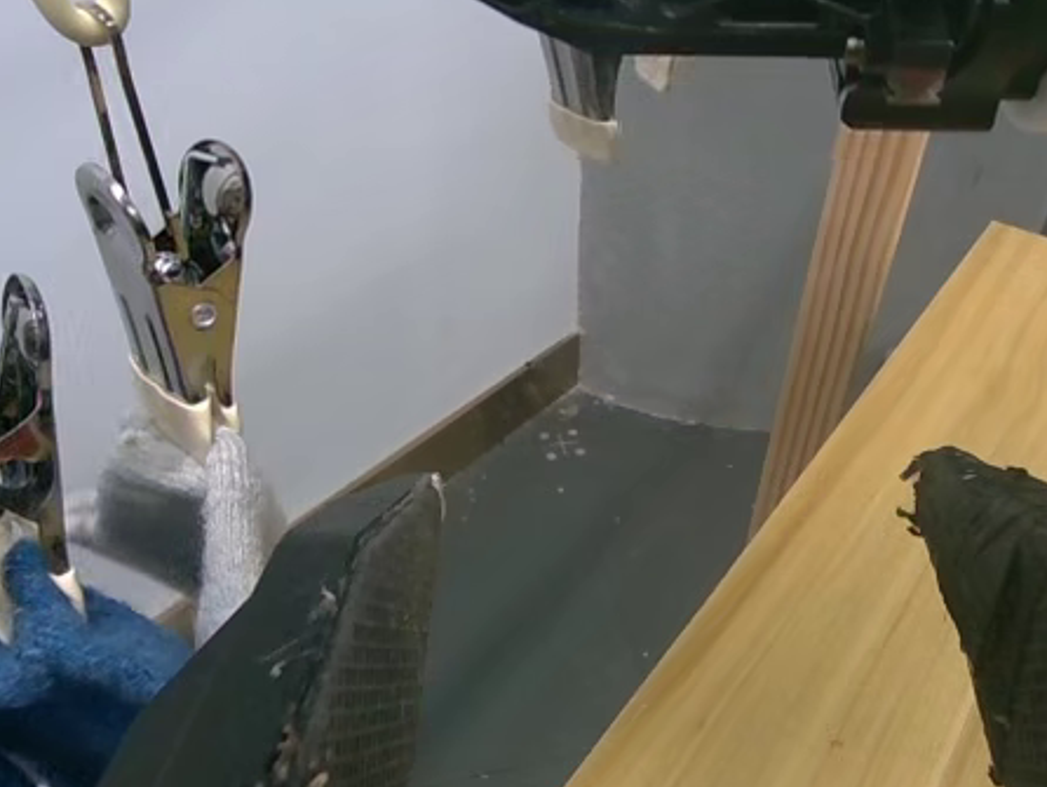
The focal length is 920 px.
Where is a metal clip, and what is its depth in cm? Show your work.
Pixel: (174, 276)
Endpoints: (100, 246), (252, 198)
Apparent size = √((252 - 100)² + (246 - 198)²) = 159 px
Physical size ≈ 2.9 cm
Distance = focal length × physical size / apparent size = 920 × 2.9 / 159 = 16.8 cm
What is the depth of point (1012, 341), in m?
0.491
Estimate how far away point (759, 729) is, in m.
0.313
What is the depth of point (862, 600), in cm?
35.6
